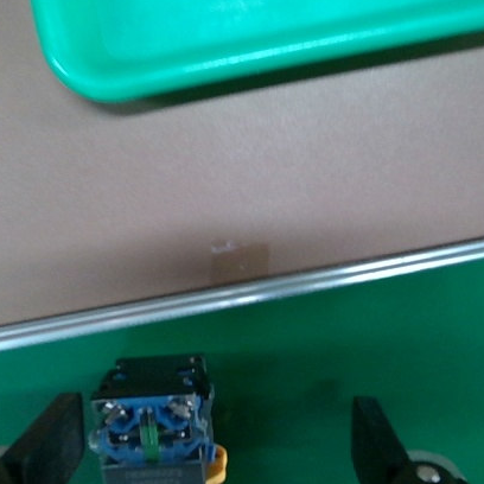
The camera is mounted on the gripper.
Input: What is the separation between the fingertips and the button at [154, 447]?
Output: 32 mm
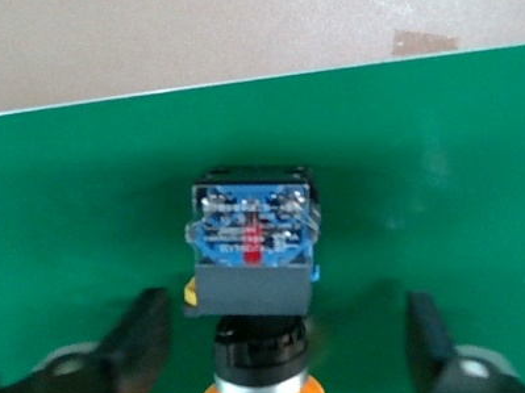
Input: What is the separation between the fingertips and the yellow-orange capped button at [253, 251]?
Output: 34 mm
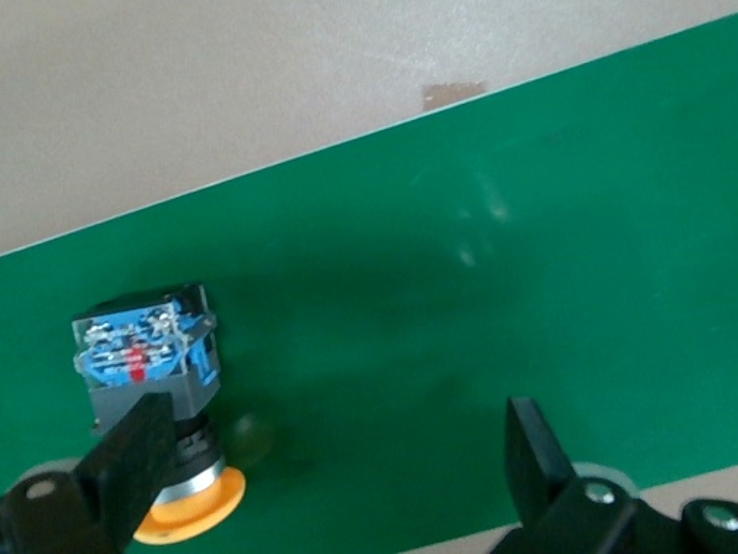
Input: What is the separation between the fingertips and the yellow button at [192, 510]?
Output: 59 mm
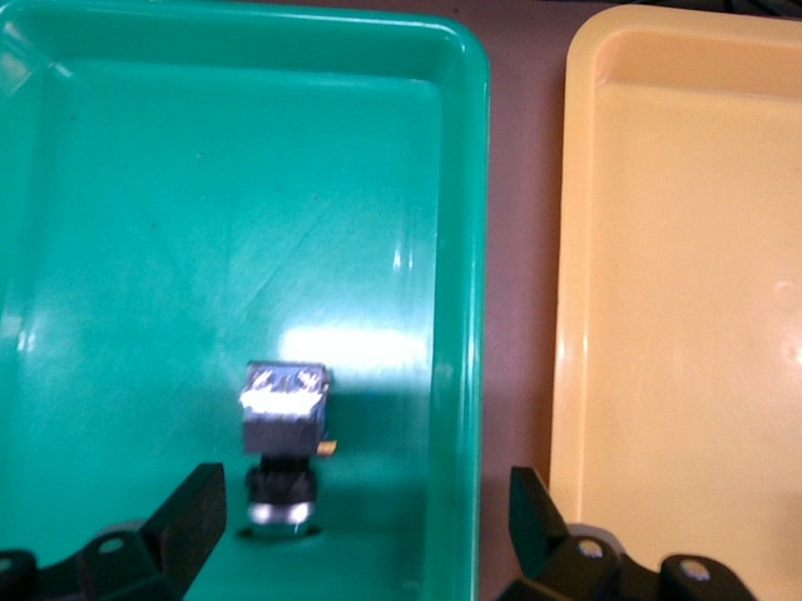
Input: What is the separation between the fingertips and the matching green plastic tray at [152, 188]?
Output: 187 mm
